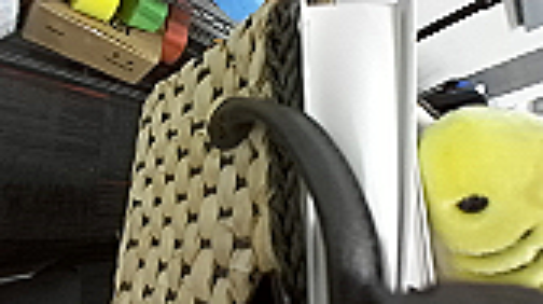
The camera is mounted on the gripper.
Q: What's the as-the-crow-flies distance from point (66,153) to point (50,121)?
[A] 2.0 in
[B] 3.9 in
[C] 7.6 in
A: [B]
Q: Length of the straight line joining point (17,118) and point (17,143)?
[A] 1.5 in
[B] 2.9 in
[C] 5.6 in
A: [B]
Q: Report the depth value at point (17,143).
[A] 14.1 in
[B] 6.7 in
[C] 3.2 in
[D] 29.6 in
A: [D]
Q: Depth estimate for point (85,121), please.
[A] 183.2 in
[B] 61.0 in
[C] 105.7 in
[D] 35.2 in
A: [D]
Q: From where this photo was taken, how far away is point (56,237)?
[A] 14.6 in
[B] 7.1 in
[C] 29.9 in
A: [C]
